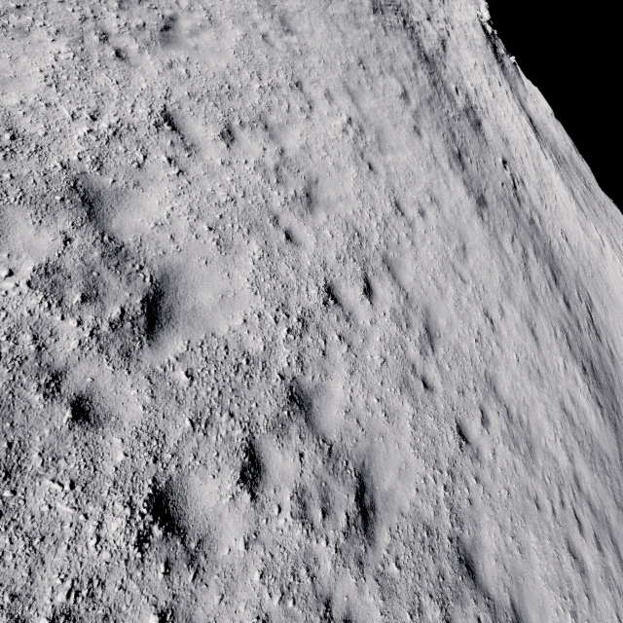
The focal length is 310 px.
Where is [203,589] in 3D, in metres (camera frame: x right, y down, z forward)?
(-1.11, 2.86, 3.21)

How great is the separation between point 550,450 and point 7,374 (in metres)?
11.5

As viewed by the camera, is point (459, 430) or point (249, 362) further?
point (459, 430)

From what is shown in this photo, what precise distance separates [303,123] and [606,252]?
2799cm

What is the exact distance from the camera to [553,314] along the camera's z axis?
40.9 feet

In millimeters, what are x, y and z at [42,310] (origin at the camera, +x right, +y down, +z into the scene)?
(-2935, -16, 3396)

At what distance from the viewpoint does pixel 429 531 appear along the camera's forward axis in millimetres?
5172

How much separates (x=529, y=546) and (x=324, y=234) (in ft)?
25.4

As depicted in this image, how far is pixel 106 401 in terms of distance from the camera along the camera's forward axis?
3393 millimetres

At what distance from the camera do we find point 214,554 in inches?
133

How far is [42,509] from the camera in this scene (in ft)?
9.21

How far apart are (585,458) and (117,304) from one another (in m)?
13.1

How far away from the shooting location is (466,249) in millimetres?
10047

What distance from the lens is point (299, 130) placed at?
7.34m

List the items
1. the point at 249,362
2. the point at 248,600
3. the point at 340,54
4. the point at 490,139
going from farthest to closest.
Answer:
the point at 490,139 → the point at 340,54 → the point at 249,362 → the point at 248,600

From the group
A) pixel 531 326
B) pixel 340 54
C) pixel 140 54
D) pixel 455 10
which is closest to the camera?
pixel 140 54

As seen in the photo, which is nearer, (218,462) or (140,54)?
(218,462)

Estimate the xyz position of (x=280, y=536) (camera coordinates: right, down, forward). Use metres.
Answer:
(-0.38, 2.77, 3.83)

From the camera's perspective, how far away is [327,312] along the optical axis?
575cm

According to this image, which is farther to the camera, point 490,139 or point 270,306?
point 490,139

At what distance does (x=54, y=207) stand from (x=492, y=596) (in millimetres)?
8995

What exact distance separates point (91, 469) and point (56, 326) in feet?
5.13

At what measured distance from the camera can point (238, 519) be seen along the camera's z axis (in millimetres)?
3643
